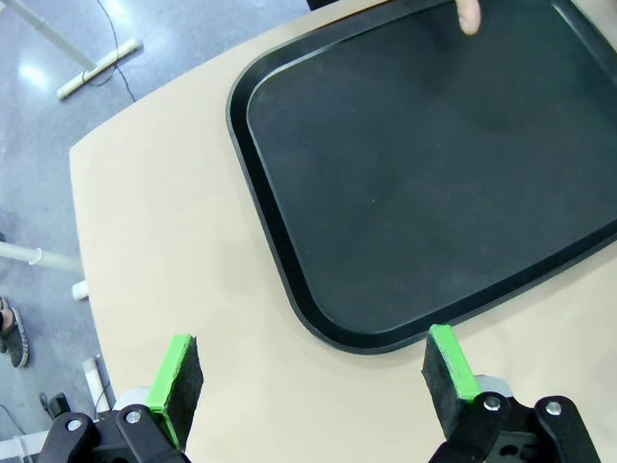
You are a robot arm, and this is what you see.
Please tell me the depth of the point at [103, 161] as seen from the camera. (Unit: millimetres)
368

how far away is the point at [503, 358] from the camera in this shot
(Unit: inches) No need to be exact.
10

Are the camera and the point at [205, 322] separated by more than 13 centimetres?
yes

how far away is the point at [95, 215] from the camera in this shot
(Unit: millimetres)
356

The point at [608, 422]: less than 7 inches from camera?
no

